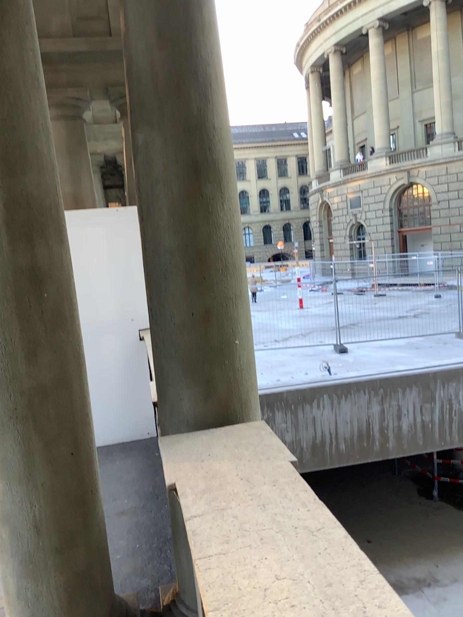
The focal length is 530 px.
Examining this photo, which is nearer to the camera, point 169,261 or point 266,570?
point 266,570

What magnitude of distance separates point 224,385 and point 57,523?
0.77m

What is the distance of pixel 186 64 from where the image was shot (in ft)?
6.14

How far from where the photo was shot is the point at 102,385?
4.67 metres

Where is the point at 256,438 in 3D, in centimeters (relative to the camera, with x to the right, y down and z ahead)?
(8, 44, 179)

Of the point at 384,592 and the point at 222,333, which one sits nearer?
the point at 384,592

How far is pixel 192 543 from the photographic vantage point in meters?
1.20

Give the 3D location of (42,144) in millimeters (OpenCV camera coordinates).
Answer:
(-671, -583, 1864)

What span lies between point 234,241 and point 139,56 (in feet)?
2.41

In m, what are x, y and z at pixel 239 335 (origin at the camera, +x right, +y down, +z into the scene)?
(0.03, 0.11, 2.02)

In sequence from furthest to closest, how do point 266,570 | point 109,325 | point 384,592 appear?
point 109,325
point 266,570
point 384,592

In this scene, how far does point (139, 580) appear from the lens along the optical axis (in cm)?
262

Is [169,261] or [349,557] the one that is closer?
[349,557]

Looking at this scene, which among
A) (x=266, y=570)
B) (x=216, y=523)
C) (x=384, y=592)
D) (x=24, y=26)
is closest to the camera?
(x=384, y=592)

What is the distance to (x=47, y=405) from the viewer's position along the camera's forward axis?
189 cm

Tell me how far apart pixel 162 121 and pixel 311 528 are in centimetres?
142

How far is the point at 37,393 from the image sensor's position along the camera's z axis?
6.12ft

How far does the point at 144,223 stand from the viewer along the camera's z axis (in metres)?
1.97

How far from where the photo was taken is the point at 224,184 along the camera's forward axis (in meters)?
1.99

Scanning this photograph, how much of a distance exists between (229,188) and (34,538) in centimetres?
146

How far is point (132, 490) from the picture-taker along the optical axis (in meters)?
3.70

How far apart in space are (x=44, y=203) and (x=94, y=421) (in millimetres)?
3205

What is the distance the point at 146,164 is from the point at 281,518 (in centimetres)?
129
